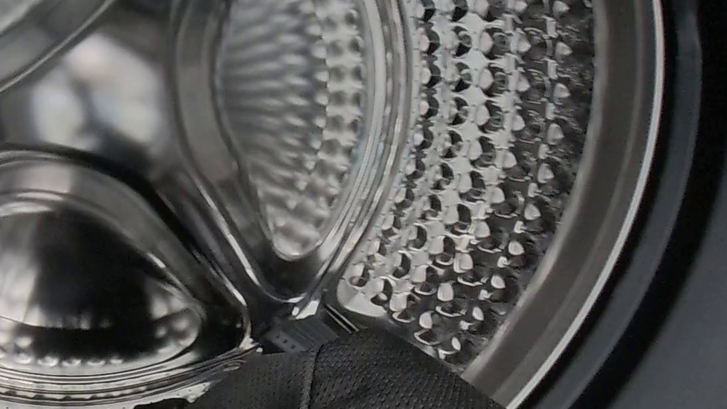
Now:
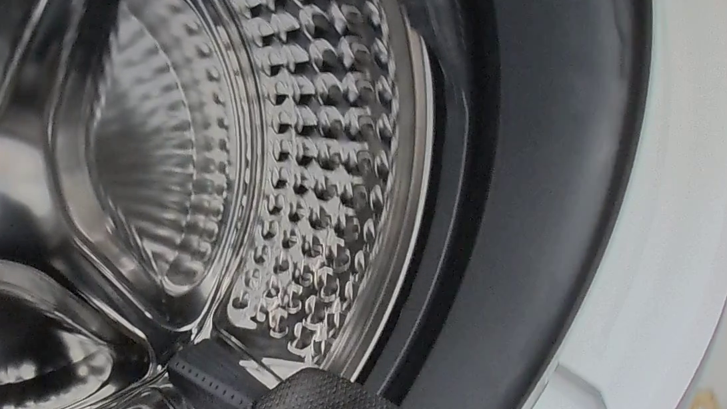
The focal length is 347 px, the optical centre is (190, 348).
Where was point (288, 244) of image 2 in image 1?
[426, 217]
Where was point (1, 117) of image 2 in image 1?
[114, 12]
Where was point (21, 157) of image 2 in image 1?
[132, 69]
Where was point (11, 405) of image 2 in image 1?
[80, 357]
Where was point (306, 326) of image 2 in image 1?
[437, 315]
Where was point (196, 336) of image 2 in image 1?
[300, 311]
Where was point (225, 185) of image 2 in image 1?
[353, 146]
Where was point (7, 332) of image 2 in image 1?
[88, 268]
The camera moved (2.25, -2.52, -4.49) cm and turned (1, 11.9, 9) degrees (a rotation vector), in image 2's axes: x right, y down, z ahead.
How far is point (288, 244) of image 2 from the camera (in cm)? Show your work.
Match in image 1: (426, 217)
Lens distortion: too large to triangulate
Estimated depth ≈ 31.3 cm
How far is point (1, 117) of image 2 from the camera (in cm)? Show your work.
Match in image 1: (114, 12)
Lens distortion: too large to triangulate
Estimated depth ≈ 18.0 cm
